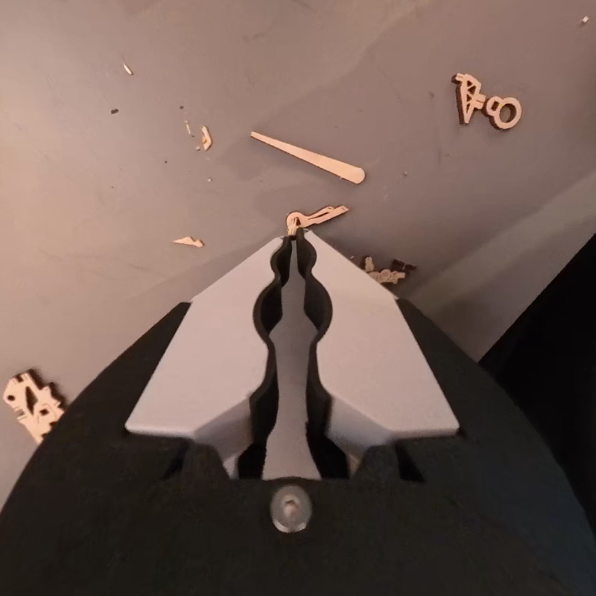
Is the point at (x=305, y=82) in excess of 300 mm from the lens? no
Less than 240 mm from the camera: is that where the point at (x=281, y=63) is? yes
distance camera the point at (x=399, y=449) 64 mm
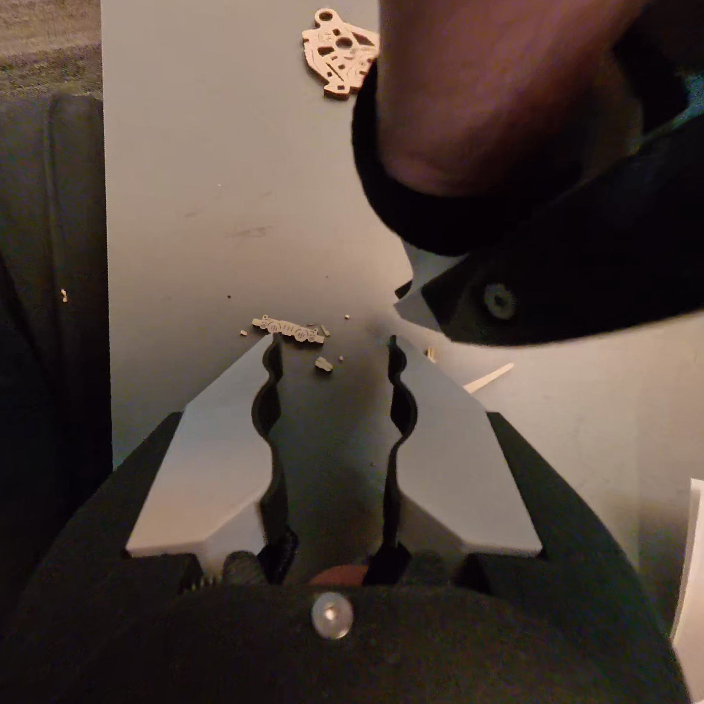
Is the point at (x=564, y=416) in excess of 74 mm from the lens? yes
Less than 64 mm from the camera: is that where the point at (x=339, y=442) is? no
distance camera the point at (x=693, y=162) 30 mm
